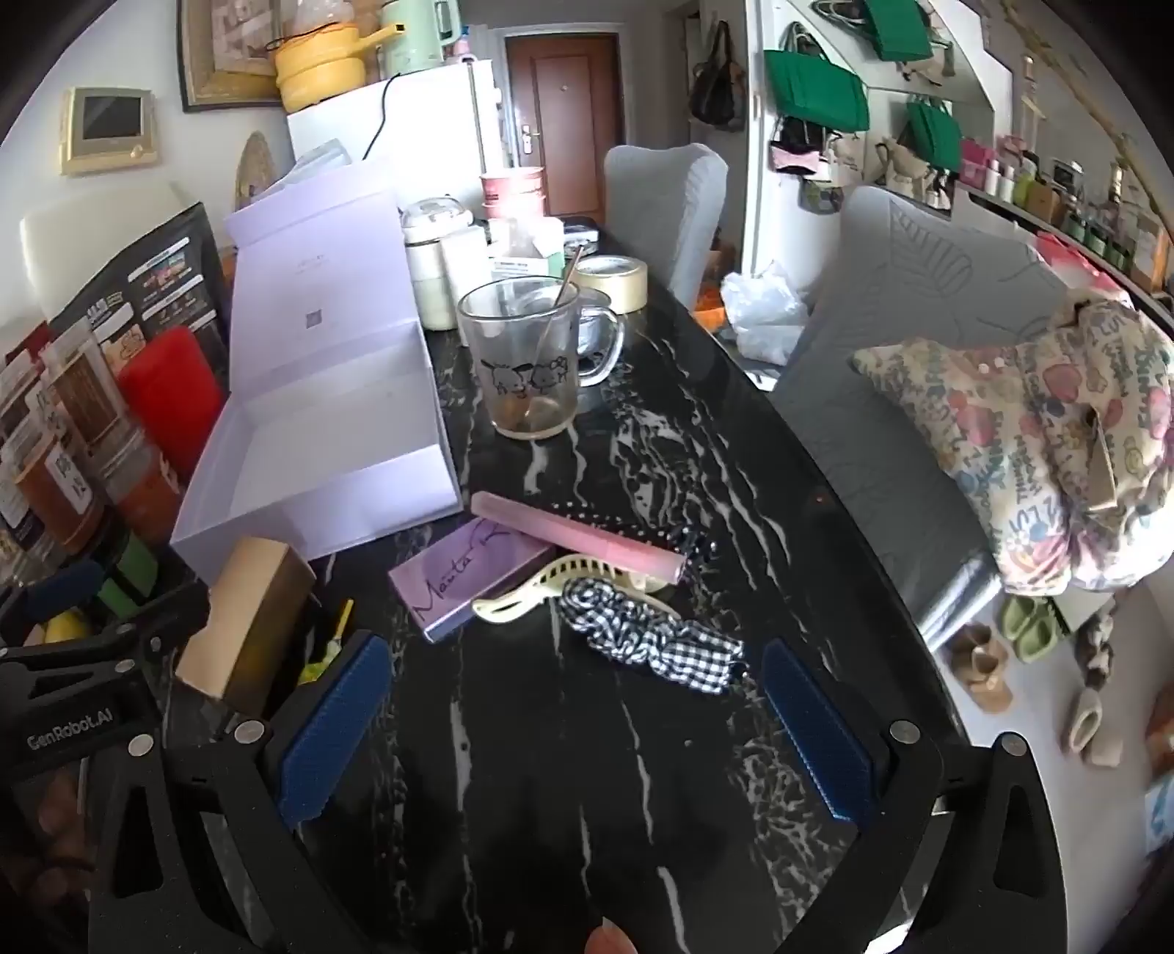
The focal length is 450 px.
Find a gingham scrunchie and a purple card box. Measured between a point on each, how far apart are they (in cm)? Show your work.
Gingham scrunchie: at (629, 630), depth ~ 20.9 cm
Purple card box: at (442, 581), depth ~ 24.6 cm
Offset in the image plane ~ 10.3 cm
Depth offset = 24.6 - 20.9 = 3.7 cm
Total distance = sqrt(offset in the image plane**2 + depth offset**2) = sqrt(10.3**2 + 3.7**2) = 10.9 cm
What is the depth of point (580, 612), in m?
0.21
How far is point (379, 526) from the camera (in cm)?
28.7
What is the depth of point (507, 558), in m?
0.25
